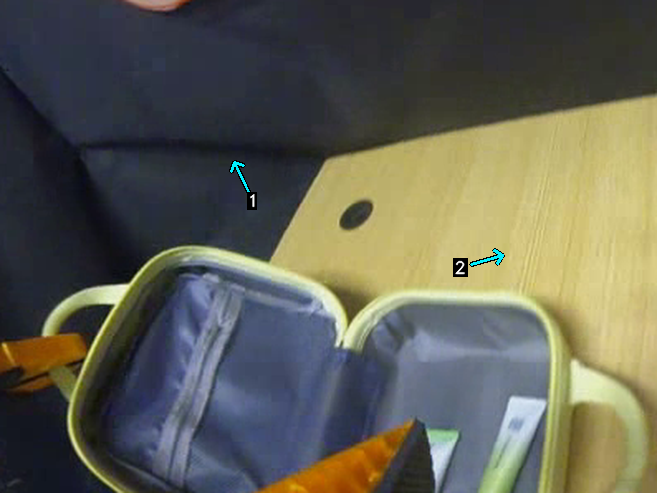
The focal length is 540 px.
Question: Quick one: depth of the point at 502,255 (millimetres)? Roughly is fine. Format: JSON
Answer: {"value_mm": 497}

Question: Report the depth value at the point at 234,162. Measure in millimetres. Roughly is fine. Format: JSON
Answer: {"value_mm": 828}

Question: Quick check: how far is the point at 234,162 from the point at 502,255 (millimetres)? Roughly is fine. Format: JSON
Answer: {"value_mm": 487}

